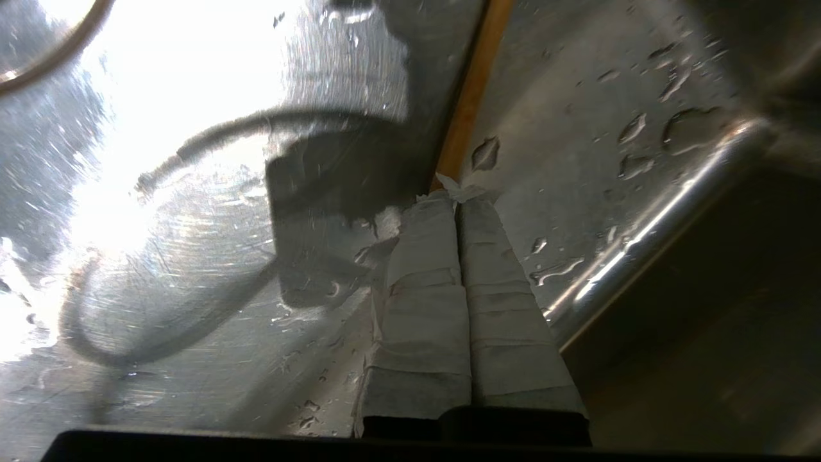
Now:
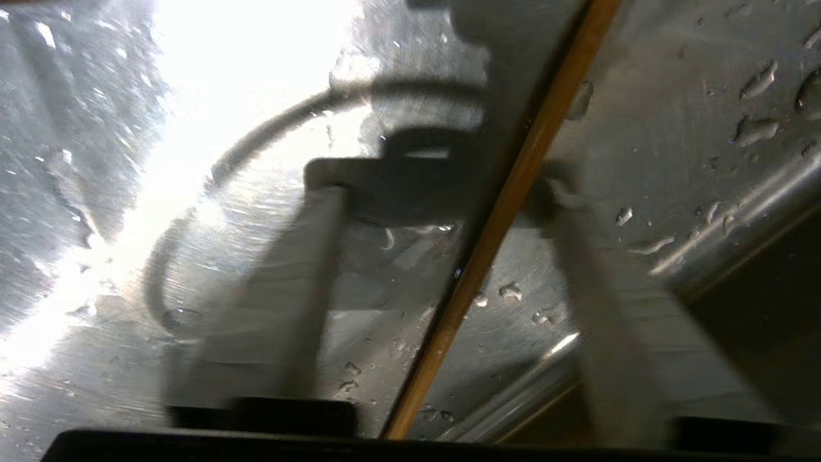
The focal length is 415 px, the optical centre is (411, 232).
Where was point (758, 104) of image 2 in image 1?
[635, 146]
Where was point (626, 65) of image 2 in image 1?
[524, 122]
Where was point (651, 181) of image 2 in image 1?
[557, 214]
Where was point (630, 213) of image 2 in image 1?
[544, 242]
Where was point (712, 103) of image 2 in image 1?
[599, 147]
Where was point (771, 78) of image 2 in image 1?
[641, 125]
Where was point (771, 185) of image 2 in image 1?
[655, 208]
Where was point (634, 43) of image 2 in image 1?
[528, 105]
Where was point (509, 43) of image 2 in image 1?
[422, 113]
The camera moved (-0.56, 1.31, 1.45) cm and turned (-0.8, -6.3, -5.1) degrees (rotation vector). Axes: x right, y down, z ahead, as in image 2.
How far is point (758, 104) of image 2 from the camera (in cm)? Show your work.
In image 1: (635, 146)
Lens distortion: small
Corrected for the turn = (635, 146) rotated by (0.8, 6.3, 5.1) degrees = (706, 158)
Parallax in y = 158 - 104 = 54 px
Pixels from centre = 158 - 232 = -74 px
Depth = (focal length × move down - pixels from centre × move ahead) / parallax = (415 × 1.31 - (-74) × 1.45) / 54 = (543.65 - (-107.3)) / 54 = 650.95 / 54 = 12.1 cm
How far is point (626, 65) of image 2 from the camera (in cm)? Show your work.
In image 1: (524, 122)
Lens distortion: small
Corrected for the turn = (524, 122) rotated by (0.8, 6.3, 5.1) degrees = (585, 124)
Parallax in y = 124 - 65 = 59 px
Pixels from centre = 124 - 232 = -108 px
Depth = (focal length × move down - pixels from centre × move ahead) / parallax = (415 × 1.31 - (-108) × 1.45) / 59 = (543.65 - (-156.6)) / 59 = 700.25 / 59 = 11.9 cm
